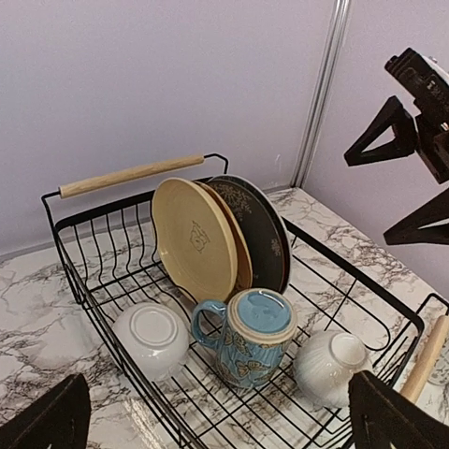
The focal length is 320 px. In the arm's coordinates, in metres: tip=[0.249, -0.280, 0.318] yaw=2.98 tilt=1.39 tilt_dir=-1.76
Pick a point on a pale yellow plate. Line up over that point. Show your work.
Pale yellow plate: at (196, 238)
Spot straight below the gripper: below the picture
Offset right in the picture ≈ -0.003 m
Offset up in the picture ≈ 0.338 m
Picture right, in the arm's axes = (cos(yaw), sin(yaw)) = (cos(2.98), sin(2.98)) = (-0.987, 0.161)
Picture up, in the arm's axes = (-sin(yaw), cos(yaw)) = (-0.161, -0.987)
Move = offset right × picture right + offset up × picture up = -0.003 × (-0.987, 0.161) + 0.338 × (-0.161, -0.987) = (-0.051, -0.334) m
Goal = tip + move = (0.249, -0.280) + (-0.051, -0.334) = (0.198, -0.614) m
Length of the move = √((-0.051)² + (-0.334)²) = 0.338 m
Lined up to begin with (within 0.02 m)? 0.338 ≥ 0.02, so no
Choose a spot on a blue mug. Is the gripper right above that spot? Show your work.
Blue mug: at (258, 338)
Spot straight below the gripper: below the picture
Offset right in the picture ≈ 0.070 m
Offset up in the picture ≈ 0.154 m
Picture right, in the arm's axes = (cos(yaw), sin(yaw)) = (cos(2.98), sin(2.98)) = (-0.987, 0.161)
Picture up, in the arm's axes = (-sin(yaw), cos(yaw)) = (-0.161, -0.987)
Move = offset right × picture right + offset up × picture up = 0.070 × (-0.987, 0.161) + 0.154 × (-0.161, -0.987) = (-0.094, -0.141) m
Goal = tip + move = (0.249, -0.280) + (-0.094, -0.141) = (0.155, -0.421) m
Length of the move = √((-0.094)² + (-0.141)²) = 0.169 m
Lined up (within 0.02 m)? 0.169 ≥ 0.02, so no
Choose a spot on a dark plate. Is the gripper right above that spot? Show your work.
Dark plate: at (262, 230)
Spot straight below the gripper: below the picture
Offset right in the picture ≈ 0.080 m
Offset up in the picture ≈ 0.299 m
Picture right, in the arm's axes = (cos(yaw), sin(yaw)) = (cos(2.98), sin(2.98)) = (-0.987, 0.161)
Picture up, in the arm's axes = (-sin(yaw), cos(yaw)) = (-0.161, -0.987)
Move = offset right × picture right + offset up × picture up = 0.080 × (-0.987, 0.161) + 0.299 × (-0.161, -0.987) = (-0.127, -0.282) m
Goal = tip + move = (0.249, -0.280) + (-0.127, -0.282) = (0.122, -0.562) m
Length of the move = √((-0.127)² + (-0.282)²) = 0.309 m
Lined up (within 0.02 m)? 0.309 ≥ 0.02, so no
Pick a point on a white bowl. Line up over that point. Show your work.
White bowl: at (152, 338)
Spot straight below the gripper: below the picture
Offset right in the picture ≈ -0.046 m
Offset up in the picture ≈ 0.180 m
Picture right, in the arm's axes = (cos(yaw), sin(yaw)) = (cos(2.98), sin(2.98)) = (-0.987, 0.161)
Picture up, in the arm's axes = (-sin(yaw), cos(yaw)) = (-0.161, -0.987)
Move = offset right × picture right + offset up × picture up = -0.046 × (-0.987, 0.161) + 0.180 × (-0.161, -0.987) = (0.016, -0.185) m
Goal = tip + move = (0.249, -0.280) + (0.016, -0.185) = (0.265, -0.465) m
Length of the move = √(0.016² + (-0.185)²) = 0.186 m
Lined up to begin with (within 0.02 m)? 0.186 ≥ 0.02, so no
